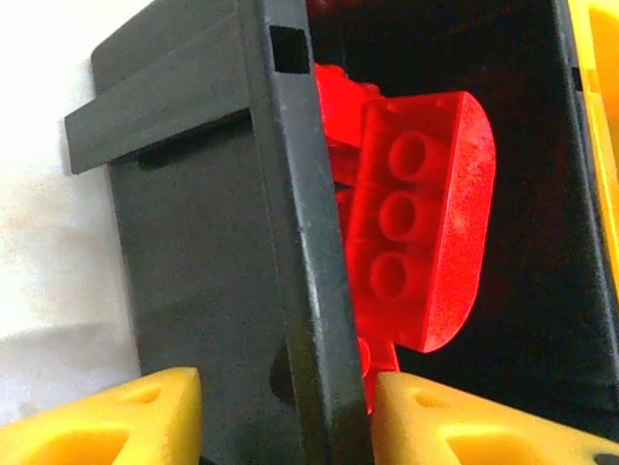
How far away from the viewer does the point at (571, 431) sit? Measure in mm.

73

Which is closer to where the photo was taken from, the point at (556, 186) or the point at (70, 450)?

point at (70, 450)

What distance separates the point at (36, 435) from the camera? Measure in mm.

68

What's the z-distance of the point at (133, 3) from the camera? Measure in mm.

144

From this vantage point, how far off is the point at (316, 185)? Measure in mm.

73

